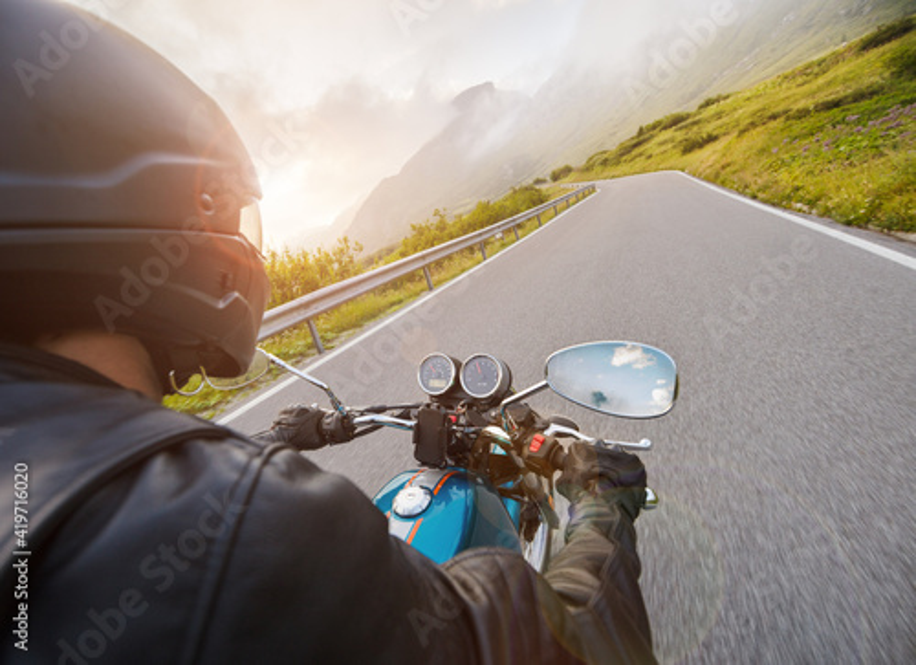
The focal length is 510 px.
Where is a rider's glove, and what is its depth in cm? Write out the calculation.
Location: (603, 477)
Endpoints: (565, 464), (643, 490)
Apparent size = √((643 − 565)² + (490 − 464)²) = 82 px
True size ≈ 10.3 cm
Distance from the camera = focal length × true size ÷ apparent size = 510 × 10.3 ÷ 82 = 64.1 cm
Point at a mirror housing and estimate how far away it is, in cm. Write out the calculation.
Location: (614, 378)
Endpoints: (545, 369), (676, 387)
Apparent size = √((676 − 545)² + (387 − 369)²) = 132 px
True size ≈ 17.8 cm
Distance from the camera = focal length × true size ÷ apparent size = 510 × 17.8 ÷ 132 = 68.8 cm
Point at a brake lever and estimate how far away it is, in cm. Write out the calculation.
Location: (596, 440)
Endpoints: (546, 429), (651, 449)
Apparent size = √((651 − 546)² + (449 − 429)²) = 107 px
True size ≈ 13.5 cm
Distance from the camera = focal length × true size ÷ apparent size = 510 × 13.5 ÷ 107 = 64.3 cm
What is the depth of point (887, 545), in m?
0.720
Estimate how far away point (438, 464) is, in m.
0.694
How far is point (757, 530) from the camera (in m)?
0.776
